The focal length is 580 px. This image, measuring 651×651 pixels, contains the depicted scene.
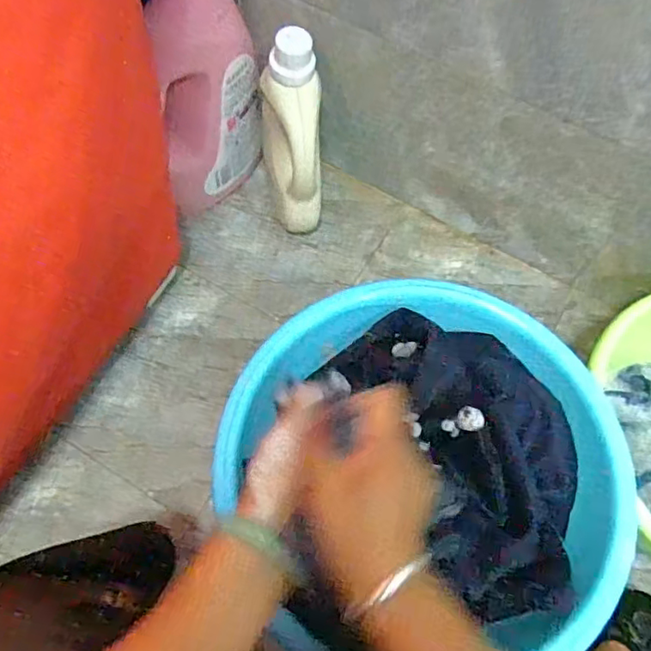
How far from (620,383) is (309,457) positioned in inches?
25.25

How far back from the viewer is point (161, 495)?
2.480ft

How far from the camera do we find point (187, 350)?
0.844 meters

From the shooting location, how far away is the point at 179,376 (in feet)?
2.724

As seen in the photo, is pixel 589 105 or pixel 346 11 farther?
pixel 346 11

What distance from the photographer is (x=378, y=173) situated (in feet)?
3.036

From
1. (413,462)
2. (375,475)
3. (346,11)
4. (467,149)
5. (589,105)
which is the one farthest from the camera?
(467,149)

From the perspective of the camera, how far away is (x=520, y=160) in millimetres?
769

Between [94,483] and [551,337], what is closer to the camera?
[551,337]

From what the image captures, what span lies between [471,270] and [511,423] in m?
0.421

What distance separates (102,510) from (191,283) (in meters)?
0.344

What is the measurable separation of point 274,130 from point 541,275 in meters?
0.473

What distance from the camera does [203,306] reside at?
2.853ft

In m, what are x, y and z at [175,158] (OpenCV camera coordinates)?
(-0.207, -0.230, 0.794)

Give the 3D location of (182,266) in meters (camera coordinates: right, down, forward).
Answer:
(-0.219, -0.090, 0.883)

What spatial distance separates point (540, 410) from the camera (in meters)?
0.552

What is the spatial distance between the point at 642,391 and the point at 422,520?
0.594 metres

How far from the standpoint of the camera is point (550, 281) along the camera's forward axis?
91.2cm

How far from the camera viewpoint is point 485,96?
0.718m

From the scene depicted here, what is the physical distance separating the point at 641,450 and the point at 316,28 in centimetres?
71.6

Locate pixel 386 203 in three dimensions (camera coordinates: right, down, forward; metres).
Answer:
(0.103, -0.205, 0.969)

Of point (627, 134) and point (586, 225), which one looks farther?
point (586, 225)

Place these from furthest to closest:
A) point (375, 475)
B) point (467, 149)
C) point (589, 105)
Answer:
point (467, 149) > point (589, 105) > point (375, 475)
